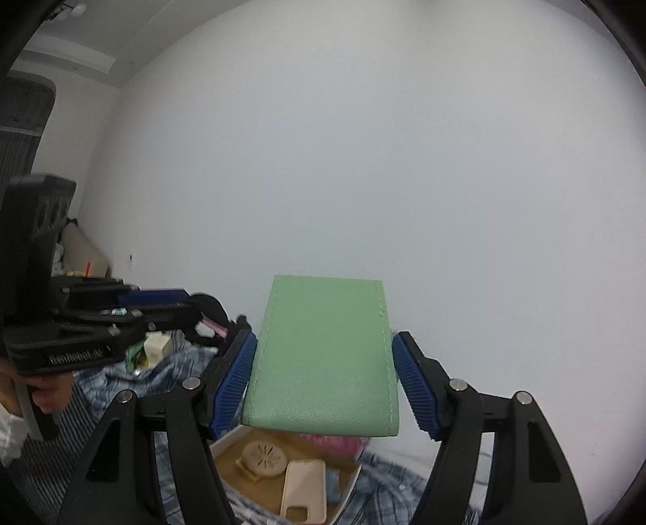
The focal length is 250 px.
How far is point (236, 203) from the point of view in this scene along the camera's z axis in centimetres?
63.4

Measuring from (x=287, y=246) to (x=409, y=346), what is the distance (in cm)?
49.3

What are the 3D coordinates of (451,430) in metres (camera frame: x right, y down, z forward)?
(0.036, 0.045, 0.052)

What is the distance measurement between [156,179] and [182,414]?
1.090 meters

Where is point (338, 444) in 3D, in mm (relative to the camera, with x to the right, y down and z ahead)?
(36, 359, 421)

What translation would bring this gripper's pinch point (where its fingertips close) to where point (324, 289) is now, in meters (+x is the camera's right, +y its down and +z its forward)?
(0.001, -0.025, 0.015)

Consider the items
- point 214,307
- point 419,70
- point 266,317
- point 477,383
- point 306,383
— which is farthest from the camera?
point 419,70

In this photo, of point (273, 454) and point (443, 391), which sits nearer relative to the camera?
point (443, 391)

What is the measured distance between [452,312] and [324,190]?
1.221 ft

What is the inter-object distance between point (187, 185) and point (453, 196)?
0.791 metres

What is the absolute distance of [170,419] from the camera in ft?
0.173

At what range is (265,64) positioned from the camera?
614 mm

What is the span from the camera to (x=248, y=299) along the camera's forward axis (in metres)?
0.607

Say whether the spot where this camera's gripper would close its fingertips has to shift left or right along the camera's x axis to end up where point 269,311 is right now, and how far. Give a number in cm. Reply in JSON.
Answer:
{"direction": "left", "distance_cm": 2.9}

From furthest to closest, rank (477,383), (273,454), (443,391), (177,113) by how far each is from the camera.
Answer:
(177,113), (477,383), (273,454), (443,391)

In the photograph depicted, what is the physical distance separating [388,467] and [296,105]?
896 mm

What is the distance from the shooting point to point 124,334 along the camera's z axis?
0.329 feet

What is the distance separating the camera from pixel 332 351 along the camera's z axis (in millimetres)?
113

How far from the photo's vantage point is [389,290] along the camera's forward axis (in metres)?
0.477

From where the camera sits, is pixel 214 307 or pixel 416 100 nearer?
pixel 214 307

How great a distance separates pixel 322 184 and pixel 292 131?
0.189 meters

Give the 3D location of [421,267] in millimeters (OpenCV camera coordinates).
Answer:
(192, -3, 454)

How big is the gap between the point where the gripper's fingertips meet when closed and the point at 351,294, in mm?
30

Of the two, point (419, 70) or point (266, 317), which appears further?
point (419, 70)

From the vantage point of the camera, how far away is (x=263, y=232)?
59.5cm

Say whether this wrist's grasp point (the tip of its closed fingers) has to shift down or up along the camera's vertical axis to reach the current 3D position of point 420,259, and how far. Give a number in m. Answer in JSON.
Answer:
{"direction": "up", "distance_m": 0.056}

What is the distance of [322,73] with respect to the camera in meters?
0.533
